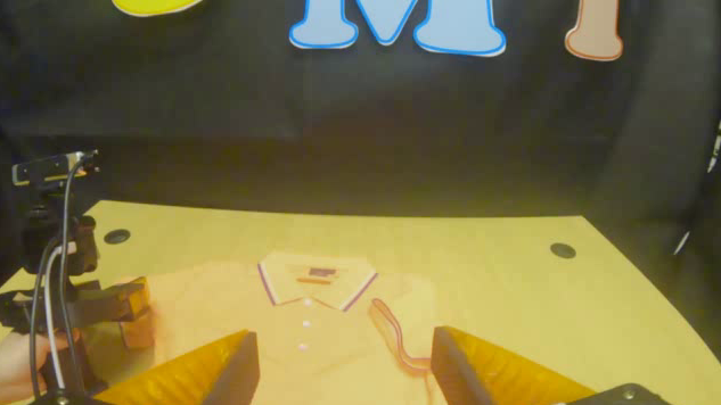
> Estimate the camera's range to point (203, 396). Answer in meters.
0.094 meters.
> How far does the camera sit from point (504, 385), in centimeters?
10.1 centimeters.
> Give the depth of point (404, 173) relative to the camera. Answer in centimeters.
66.4 centimeters.
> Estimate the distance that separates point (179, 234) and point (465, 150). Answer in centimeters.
54.4 centimeters.
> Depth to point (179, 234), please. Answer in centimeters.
59.1 centimeters.
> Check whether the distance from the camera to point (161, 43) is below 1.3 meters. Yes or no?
Yes.
